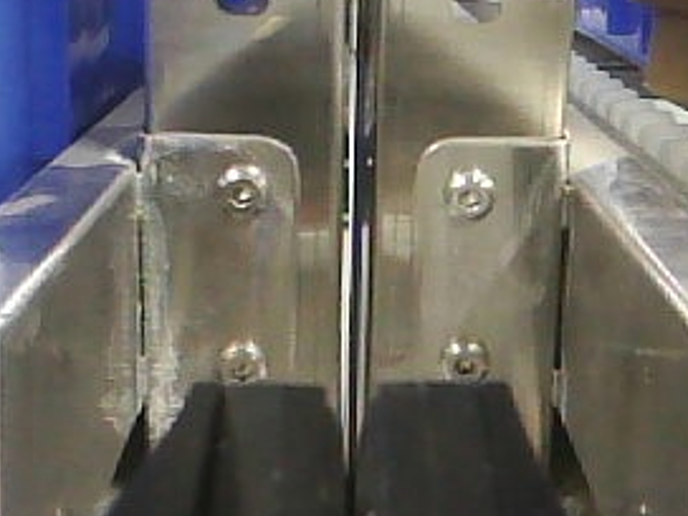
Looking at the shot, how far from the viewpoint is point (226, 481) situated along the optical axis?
3.73 inches

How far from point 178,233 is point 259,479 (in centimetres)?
22.6

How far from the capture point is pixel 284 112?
30.5 cm

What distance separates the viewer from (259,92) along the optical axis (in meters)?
0.303

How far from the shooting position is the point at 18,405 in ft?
0.656

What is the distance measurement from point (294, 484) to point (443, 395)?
0.58 inches

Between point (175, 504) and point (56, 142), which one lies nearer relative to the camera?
point (175, 504)

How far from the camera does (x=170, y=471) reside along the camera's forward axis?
0.309 feet

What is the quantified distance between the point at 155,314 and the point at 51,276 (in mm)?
102

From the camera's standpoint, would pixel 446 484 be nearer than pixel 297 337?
Yes

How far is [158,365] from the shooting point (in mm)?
325

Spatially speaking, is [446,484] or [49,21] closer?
[446,484]

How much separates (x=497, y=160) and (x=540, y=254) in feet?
0.090

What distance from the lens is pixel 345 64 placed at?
30.3 cm

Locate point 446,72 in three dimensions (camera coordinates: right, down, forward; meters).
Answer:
(0.025, -0.046, 0.306)

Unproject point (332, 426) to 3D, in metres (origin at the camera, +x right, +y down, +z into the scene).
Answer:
(-0.001, 0.013, 0.102)

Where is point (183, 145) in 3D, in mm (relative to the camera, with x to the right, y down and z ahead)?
(-40, -28, 307)

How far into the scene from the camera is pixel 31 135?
13.29 inches

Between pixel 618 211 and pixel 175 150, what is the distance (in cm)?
10.7

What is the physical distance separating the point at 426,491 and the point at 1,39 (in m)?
0.236

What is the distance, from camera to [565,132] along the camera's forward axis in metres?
0.320
